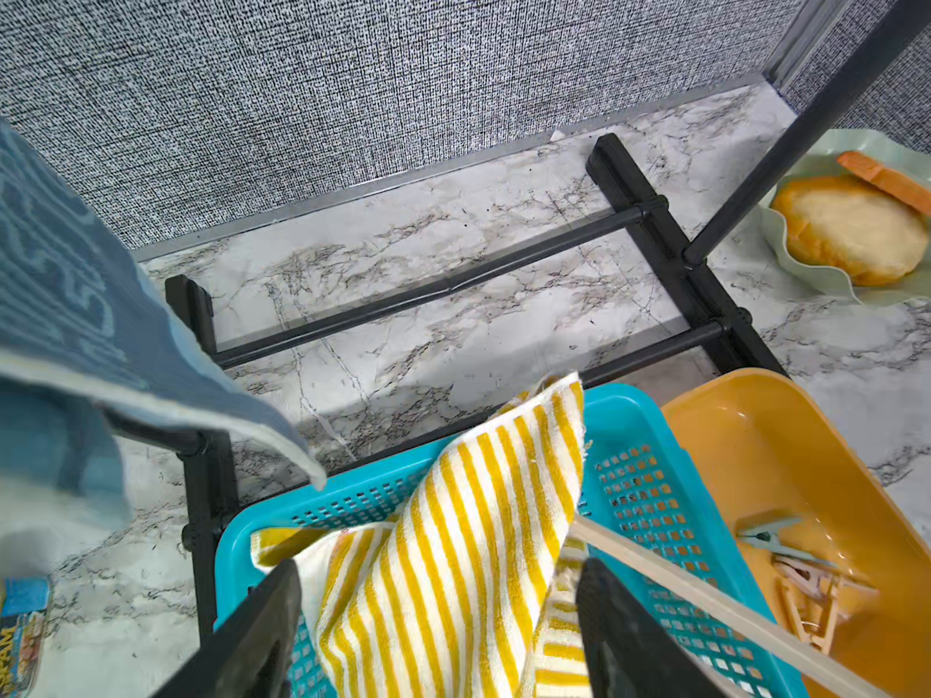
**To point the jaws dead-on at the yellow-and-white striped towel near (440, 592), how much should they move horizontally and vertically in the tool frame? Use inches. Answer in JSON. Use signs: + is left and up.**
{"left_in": -0.2, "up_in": -6.6}

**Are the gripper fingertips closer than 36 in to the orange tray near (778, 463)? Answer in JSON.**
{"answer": true}

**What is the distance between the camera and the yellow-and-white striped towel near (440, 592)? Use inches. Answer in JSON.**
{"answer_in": 10.5}

